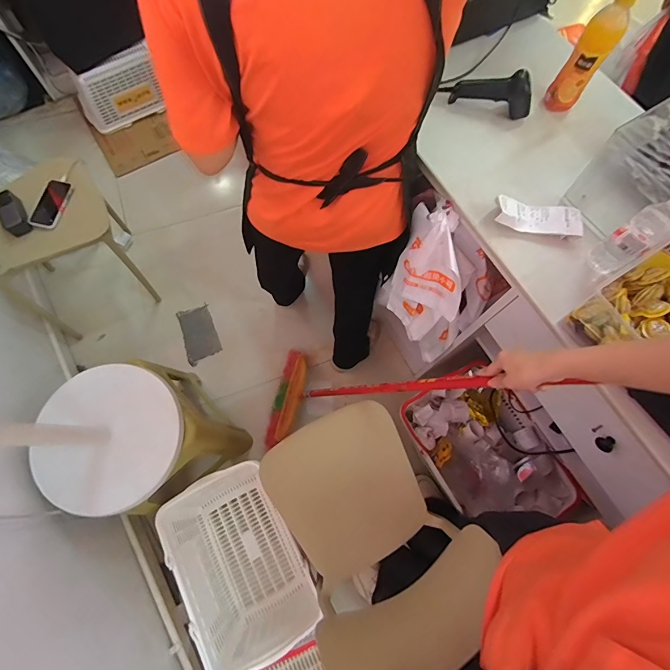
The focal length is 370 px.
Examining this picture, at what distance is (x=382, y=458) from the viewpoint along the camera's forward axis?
894mm

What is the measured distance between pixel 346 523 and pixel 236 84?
2.869 feet

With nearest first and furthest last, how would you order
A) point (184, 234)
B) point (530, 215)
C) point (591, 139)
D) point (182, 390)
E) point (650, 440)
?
point (650, 440) → point (530, 215) → point (591, 139) → point (182, 390) → point (184, 234)

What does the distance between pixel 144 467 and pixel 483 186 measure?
91.2 centimetres

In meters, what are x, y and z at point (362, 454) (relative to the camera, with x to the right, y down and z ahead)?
(0.064, 0.288, 0.906)

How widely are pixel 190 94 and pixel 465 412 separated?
0.972 meters

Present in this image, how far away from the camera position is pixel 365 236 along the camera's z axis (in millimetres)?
771

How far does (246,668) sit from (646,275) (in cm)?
112.7

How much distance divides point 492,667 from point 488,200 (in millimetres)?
682

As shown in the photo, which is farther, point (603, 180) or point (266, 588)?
point (266, 588)

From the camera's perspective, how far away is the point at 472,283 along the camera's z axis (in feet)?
2.765

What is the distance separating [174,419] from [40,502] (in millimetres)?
300

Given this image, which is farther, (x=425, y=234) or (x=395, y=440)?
(x=395, y=440)

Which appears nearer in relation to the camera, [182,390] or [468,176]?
[468,176]

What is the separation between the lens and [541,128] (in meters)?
0.769

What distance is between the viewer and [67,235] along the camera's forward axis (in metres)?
1.046

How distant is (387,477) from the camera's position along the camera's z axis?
0.889 metres

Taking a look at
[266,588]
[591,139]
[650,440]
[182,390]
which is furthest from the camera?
[182,390]

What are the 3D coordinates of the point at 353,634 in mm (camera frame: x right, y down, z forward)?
(28, 470, 592)

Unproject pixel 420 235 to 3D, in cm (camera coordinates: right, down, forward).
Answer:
(17.8, -20.9, 79.3)

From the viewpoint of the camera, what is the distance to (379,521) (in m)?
0.873

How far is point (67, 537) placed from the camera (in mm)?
802

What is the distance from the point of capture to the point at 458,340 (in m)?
0.945
